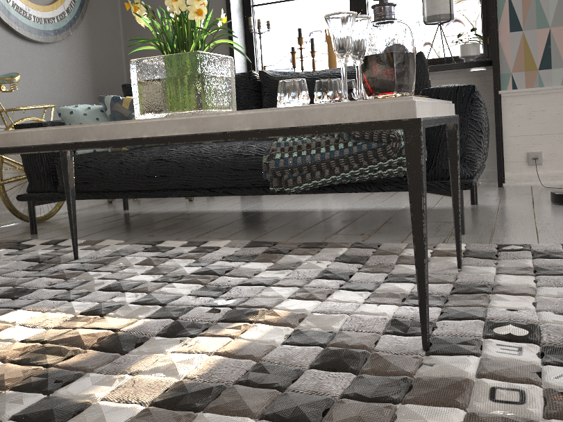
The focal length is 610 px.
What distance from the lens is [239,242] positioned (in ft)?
8.04

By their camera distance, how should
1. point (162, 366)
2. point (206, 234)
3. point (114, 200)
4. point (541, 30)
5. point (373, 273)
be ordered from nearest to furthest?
point (162, 366) < point (373, 273) < point (206, 234) < point (541, 30) < point (114, 200)

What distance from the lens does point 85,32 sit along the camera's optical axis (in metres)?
4.33

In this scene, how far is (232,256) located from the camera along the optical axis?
2.24 meters

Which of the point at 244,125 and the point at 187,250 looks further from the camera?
the point at 187,250

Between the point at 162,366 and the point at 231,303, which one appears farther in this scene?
the point at 231,303

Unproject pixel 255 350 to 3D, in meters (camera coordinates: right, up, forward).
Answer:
(-0.05, -0.28, 1.26)

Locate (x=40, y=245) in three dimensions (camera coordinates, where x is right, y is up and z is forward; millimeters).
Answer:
(-1075, -153, 2731)

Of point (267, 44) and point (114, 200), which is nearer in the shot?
point (114, 200)

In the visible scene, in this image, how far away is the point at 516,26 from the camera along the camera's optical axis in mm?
3727

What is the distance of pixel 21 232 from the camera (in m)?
3.29

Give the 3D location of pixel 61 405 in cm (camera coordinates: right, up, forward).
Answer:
(-37, -33, 106)

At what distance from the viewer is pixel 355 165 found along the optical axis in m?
2.42

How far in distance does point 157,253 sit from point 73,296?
0.57 metres

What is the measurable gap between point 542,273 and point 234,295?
0.85 m

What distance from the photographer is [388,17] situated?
1.67 m

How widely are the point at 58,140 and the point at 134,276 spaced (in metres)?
0.68

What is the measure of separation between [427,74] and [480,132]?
28.3 inches

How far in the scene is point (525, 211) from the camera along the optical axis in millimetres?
2882

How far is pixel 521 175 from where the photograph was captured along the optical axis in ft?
12.6

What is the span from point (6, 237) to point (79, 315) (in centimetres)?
181

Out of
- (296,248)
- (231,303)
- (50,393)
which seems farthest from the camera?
(296,248)

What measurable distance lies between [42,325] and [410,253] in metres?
1.16
